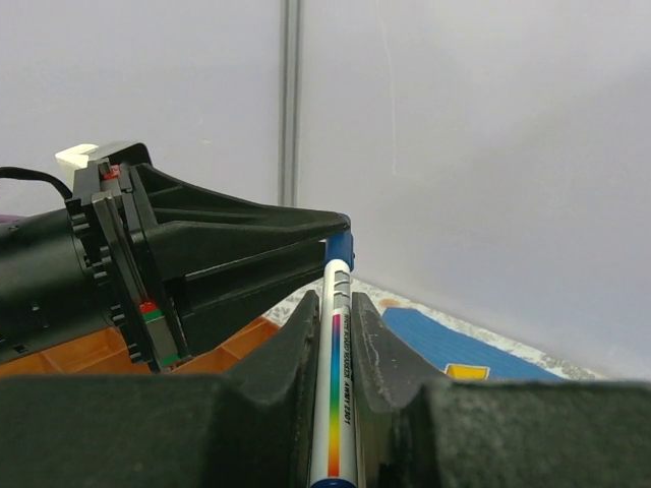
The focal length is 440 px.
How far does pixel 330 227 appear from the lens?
0.188 meters

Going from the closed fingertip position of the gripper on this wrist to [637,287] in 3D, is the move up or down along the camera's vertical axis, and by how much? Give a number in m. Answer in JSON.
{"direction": "down", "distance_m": 0.041}

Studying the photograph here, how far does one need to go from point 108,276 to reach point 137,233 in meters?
0.020

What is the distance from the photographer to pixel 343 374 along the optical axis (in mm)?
108

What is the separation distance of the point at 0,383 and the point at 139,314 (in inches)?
5.66

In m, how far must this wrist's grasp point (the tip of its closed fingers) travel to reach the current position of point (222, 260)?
0.050

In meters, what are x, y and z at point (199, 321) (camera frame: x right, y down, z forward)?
(-0.051, 0.031, 0.179)

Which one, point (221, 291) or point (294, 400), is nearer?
point (294, 400)

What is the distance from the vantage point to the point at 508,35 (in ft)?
1.981

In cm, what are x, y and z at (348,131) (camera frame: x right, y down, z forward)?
(4.2, -20.5, 80.4)

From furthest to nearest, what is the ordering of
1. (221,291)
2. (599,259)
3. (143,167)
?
1. (599,259)
2. (143,167)
3. (221,291)

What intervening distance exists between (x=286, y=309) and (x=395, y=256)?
0.739 ft

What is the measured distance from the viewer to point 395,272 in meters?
0.839

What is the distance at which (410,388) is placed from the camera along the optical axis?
0.234 ft

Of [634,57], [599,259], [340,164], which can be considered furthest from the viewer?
[340,164]

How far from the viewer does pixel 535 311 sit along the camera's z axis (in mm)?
697

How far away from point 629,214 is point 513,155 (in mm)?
174

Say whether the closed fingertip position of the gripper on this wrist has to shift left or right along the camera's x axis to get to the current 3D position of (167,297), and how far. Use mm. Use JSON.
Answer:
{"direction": "left", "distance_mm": 64}

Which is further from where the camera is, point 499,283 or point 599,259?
point 499,283

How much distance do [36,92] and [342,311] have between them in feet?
1.805

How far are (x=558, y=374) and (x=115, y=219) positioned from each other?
68.7 cm

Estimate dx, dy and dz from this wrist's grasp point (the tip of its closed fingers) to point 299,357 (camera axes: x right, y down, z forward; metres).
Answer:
(-0.009, 0.003, -0.059)

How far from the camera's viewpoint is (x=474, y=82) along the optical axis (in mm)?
649

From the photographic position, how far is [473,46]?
0.635 meters

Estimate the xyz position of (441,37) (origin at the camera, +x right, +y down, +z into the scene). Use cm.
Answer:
(17.6, -31.1, 65.7)

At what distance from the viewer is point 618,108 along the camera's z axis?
552mm

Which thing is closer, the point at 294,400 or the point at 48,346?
the point at 294,400
